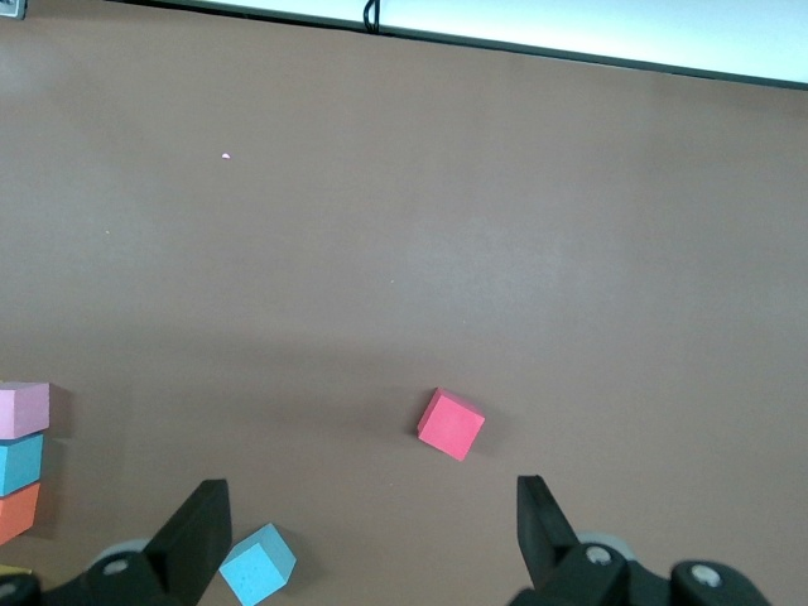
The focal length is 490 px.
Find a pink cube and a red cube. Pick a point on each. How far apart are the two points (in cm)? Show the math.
Pink cube: pixel (23, 409), depth ≈ 60.0 cm
Red cube: pixel (451, 424), depth ≈ 57.8 cm
Offset in the image plane ≈ 52.9 cm
Depth offset = 60.0 - 57.8 = 2.2 cm
Distance = √(offset in the image plane² + depth offset²) = √(52.9² + 2.2²) = 52.9 cm
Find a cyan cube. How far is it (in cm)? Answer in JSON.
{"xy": [258, 563], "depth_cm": 57.9}
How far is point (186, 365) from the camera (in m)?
0.64
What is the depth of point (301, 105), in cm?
63.9
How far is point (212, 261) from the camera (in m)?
0.64
